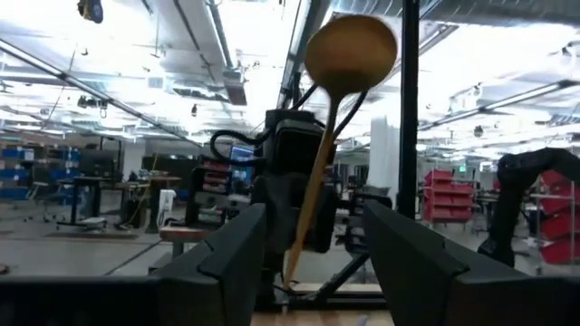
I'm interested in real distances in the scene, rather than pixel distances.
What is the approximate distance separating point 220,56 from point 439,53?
10.404 feet

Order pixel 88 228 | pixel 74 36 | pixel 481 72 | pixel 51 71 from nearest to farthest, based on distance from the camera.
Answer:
pixel 74 36 → pixel 481 72 → pixel 51 71 → pixel 88 228

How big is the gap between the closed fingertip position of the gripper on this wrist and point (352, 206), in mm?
173

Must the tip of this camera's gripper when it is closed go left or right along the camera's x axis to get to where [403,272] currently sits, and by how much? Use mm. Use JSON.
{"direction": "right", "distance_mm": 20}

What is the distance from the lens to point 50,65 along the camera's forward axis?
4.624m

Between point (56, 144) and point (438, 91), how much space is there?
22.534 ft

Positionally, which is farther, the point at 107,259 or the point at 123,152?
the point at 123,152

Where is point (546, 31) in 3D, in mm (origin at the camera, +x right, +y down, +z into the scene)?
(3055, -1618, 3498)

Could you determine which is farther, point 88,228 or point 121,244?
point 88,228

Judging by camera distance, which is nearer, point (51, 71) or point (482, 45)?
point (482, 45)

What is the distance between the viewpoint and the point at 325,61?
13.8cm

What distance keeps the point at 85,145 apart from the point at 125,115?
895 millimetres

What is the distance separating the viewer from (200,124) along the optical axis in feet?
18.901

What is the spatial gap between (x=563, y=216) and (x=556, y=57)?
7.102 feet

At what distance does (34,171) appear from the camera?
5.207 meters

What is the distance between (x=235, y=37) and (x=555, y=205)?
4.602 m

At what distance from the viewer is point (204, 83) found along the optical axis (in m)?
5.196

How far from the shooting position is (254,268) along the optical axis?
0.084 meters

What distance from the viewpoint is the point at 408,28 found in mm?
734

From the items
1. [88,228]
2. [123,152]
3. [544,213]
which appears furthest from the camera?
[123,152]

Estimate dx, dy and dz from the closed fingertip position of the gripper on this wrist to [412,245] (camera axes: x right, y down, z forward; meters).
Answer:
(0.020, 0.001, -0.037)

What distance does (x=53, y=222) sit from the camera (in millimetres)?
5147

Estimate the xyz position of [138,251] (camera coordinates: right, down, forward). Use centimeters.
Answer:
(-212.1, 118.2, 402.7)

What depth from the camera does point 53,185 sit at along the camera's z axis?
528.5 cm

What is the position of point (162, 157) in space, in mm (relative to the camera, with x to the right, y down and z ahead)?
(-2477, -165, 5615)

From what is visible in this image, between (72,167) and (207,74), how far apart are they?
3.084 meters

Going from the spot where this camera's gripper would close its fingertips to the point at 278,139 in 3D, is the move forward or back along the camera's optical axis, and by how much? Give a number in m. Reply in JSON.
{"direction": "forward", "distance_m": 0.172}
